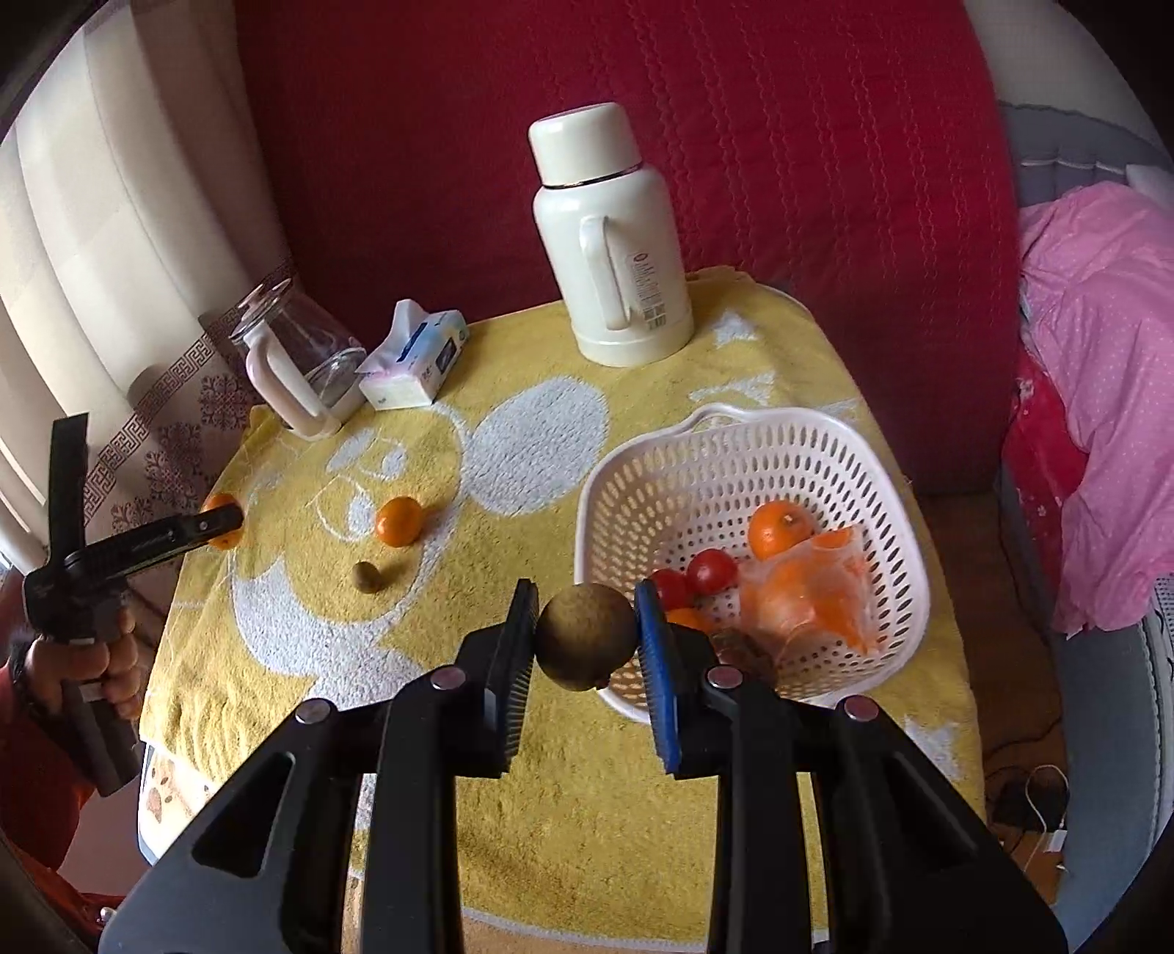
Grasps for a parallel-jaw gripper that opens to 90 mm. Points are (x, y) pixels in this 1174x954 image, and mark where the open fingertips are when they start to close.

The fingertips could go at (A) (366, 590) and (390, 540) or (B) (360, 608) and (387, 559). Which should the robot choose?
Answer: B

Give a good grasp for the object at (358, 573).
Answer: [[359, 609], [382, 556]]

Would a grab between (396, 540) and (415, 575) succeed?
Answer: No

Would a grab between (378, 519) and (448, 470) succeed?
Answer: No

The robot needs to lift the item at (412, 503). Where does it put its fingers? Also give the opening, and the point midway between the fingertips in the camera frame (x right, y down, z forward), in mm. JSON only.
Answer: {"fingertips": [[370, 553], [442, 501]], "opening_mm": 78, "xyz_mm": [-148, 39, 356]}

